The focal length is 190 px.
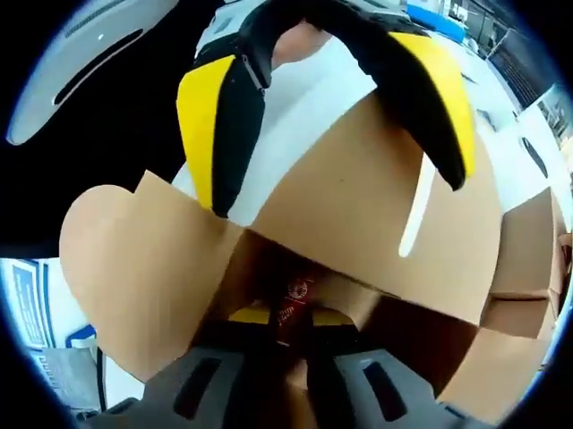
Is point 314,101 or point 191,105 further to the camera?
point 314,101

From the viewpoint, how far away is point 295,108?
0.176 metres

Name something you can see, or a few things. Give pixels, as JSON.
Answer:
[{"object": "small red packet", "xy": [292, 297]}, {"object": "box", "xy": [358, 223]}]

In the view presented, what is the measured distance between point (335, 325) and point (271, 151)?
146mm

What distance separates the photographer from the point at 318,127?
6.48 inches

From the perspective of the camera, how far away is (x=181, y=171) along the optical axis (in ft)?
0.583

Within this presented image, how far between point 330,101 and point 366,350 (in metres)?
0.213

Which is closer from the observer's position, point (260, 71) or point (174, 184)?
point (260, 71)

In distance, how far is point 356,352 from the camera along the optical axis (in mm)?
59

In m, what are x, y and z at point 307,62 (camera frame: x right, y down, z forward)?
(0.025, -0.222, 0.204)

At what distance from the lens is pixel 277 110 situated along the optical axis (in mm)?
179

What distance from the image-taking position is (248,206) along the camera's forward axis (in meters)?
0.153

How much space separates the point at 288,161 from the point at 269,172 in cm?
1.9

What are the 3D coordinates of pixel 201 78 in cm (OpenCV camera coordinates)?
(-2.5, -3.9, 3.8)

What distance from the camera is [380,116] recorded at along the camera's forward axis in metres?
0.055

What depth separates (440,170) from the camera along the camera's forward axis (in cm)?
3.8

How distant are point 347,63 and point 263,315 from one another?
30.3 centimetres

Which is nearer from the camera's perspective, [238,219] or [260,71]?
[260,71]
